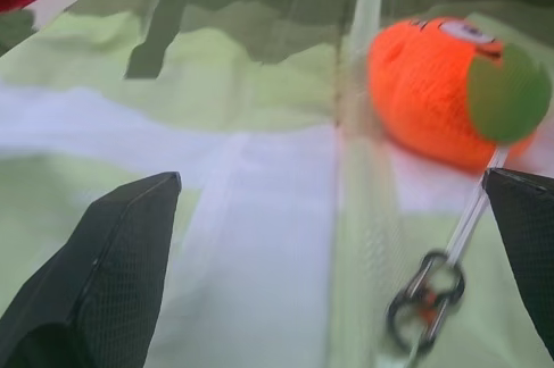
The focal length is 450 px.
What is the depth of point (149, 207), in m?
0.08
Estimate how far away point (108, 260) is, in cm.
6.5
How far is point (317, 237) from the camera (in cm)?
15.8
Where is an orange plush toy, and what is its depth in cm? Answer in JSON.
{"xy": [453, 98], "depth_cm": 16.5}
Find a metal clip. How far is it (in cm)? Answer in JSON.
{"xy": [430, 304], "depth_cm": 13.5}
